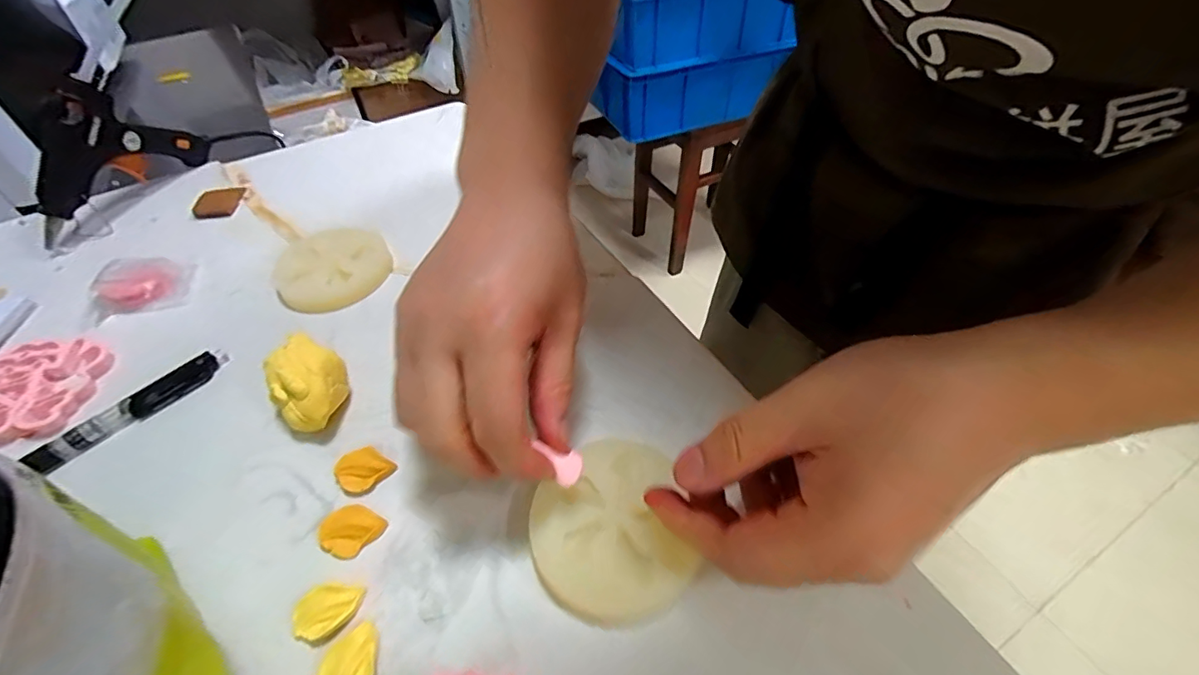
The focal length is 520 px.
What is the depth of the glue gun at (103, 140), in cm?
41.1
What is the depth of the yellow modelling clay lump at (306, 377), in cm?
29.7
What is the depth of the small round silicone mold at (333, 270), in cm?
38.0
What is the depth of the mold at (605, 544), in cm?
25.0
